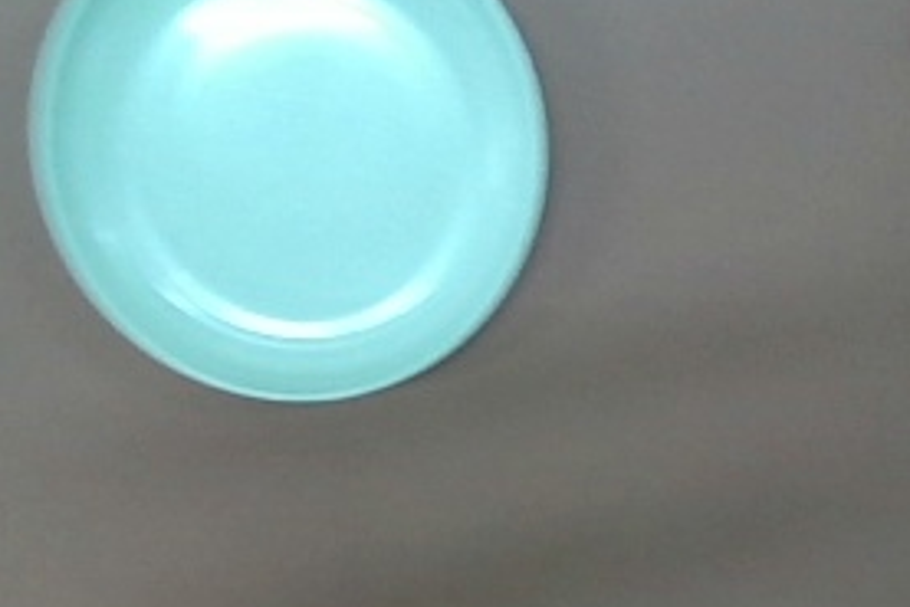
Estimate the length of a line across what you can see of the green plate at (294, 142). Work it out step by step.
Actual size ≈ 20.1 cm
Edges: (27, 142), (546, 142)
Size in the image = 546 - 27 = 519 px
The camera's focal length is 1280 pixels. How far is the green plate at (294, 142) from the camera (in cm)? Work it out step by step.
Depth = focal length × actual size / size in the image = 1280 × 20.1 / 519 = 49.6 cm
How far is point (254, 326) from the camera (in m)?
0.530
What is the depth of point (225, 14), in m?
0.494
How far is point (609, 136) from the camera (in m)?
0.518
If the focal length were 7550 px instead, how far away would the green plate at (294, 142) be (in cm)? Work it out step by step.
Depth = focal length × actual size / size in the image = 7550 × 20.1 / 519 = 292.4 cm
